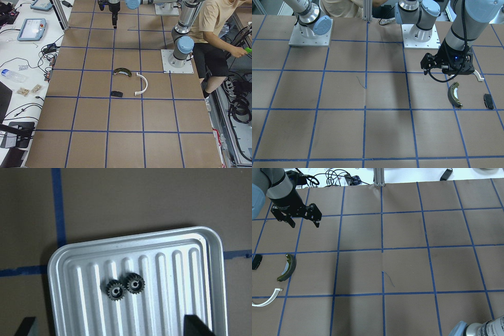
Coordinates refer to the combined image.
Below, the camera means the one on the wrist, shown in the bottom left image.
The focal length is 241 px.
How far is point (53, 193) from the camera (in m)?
0.268
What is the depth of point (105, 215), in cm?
27.5
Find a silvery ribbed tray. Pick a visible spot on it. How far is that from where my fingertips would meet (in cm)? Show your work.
Where the fingertips would meet: at (108, 321), depth ≈ 16.0 cm
Silvery ribbed tray: at (172, 317), depth ≈ 29.1 cm
Ahead = object depth - fingertip depth = 29.1 - 16.0 = 13.1 cm
Right of the fingertips ≈ 8.7 cm
Down from the fingertips ≈ 4.3 cm
Total distance = √(ahead² + right² + down²) = √(13.1² + 8.7² + 4.3²) = 16.3 cm
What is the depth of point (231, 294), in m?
0.297
